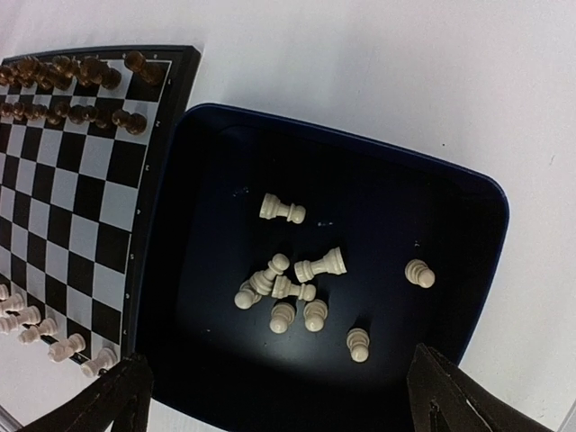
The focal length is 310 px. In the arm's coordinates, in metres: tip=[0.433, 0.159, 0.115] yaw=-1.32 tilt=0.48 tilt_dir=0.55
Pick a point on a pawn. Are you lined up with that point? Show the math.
Pawn: pixel (294, 213)
Spot straight below the gripper: (303, 296)
Error right in the picture ≈ -0.005 m
Error up in the picture ≈ 0.053 m
Picture right, in the arm's axes = (cos(yaw), sin(yaw)) = (cos(-1.32), sin(-1.32)) = (0.248, -0.969)
Picture up, in the arm's axes = (-sin(yaw), cos(yaw)) = (0.969, 0.248)
Move = error right × picture right + error up × picture up = -0.005 × (0.248, -0.969) + 0.053 × (0.969, 0.248) = (0.050, 0.018) m
New position = tip + move = (0.433, 0.159) + (0.050, 0.018) = (0.483, 0.177) m
Distance to move = √(0.050² + 0.018²) = 0.053 m
Lined up (within 0.02 m)? 0.053 ≥ 0.02, so no
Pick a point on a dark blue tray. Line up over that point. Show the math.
Dark blue tray: pixel (392, 204)
Spot straight below the gripper: (303, 296)
Error right in the picture ≈ 0.058 m
Error up in the picture ≈ 0.057 m
Picture right, in the arm's axes = (cos(yaw), sin(yaw)) = (cos(-1.32), sin(-1.32)) = (0.248, -0.969)
Picture up, in the arm's axes = (-sin(yaw), cos(yaw)) = (0.969, 0.248)
Move = error right × picture right + error up × picture up = 0.058 × (0.248, -0.969) + 0.057 × (0.969, 0.248) = (0.070, -0.042) m
New position = tip + move = (0.433, 0.159) + (0.070, -0.042) = (0.503, 0.117) m
Distance to move = √(0.070² + (-0.042)²) = 0.082 m
Already lined up (within 0.02 m)? 0.082 ≥ 0.02, so no
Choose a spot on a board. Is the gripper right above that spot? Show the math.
Board: pixel (78, 186)
Spot straight below the gripper: (303, 296)
Error right in the picture ≈ -0.177 m
Error up in the picture ≈ 0.078 m
Picture right, in the arm's axes = (cos(yaw), sin(yaw)) = (cos(-1.32), sin(-1.32)) = (0.248, -0.969)
Picture up, in the arm's axes = (-sin(yaw), cos(yaw)) = (0.969, 0.248)
Move = error right × picture right + error up × picture up = -0.177 × (0.248, -0.969) + 0.078 × (0.969, 0.248) = (0.032, 0.191) m
New position = tip + move = (0.433, 0.159) + (0.032, 0.191) = (0.465, 0.350) m
Distance to move = √(0.032² + 0.191²) = 0.194 m
Lined up (within 0.02 m)? 0.194 ≥ 0.02, so no
